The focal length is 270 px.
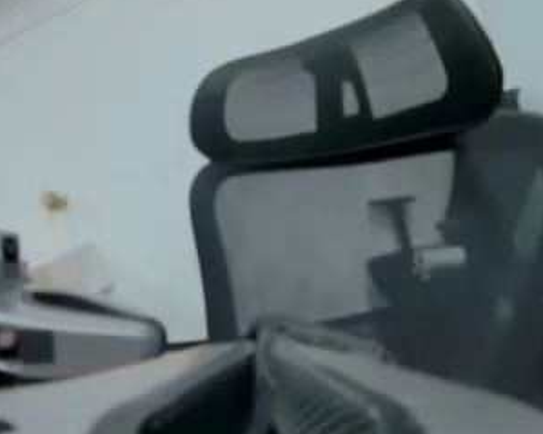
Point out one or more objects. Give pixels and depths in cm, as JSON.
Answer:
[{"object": "chair", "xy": [347, 91], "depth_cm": 28.0}]

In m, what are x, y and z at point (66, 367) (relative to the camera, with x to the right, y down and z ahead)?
(-0.099, 0.074, 0.104)

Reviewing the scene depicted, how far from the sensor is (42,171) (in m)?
1.26

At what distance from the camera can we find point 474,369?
0.702 feet

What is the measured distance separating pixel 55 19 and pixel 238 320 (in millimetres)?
1905

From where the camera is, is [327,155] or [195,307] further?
[195,307]

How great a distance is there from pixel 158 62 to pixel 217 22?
35.7cm

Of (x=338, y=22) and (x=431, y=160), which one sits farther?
(x=338, y=22)

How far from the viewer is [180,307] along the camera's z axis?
1.46m

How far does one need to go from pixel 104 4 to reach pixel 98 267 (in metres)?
1.49

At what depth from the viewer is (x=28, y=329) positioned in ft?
0.32

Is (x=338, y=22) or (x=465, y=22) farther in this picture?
(x=338, y=22)

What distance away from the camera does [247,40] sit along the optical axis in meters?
1.22

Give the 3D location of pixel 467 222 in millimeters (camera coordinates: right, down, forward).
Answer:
(190, 6, 234)

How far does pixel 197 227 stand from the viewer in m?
0.45

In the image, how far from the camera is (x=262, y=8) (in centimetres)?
118.4

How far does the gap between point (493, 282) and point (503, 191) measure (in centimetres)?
8.5

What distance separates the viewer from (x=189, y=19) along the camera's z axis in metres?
1.18
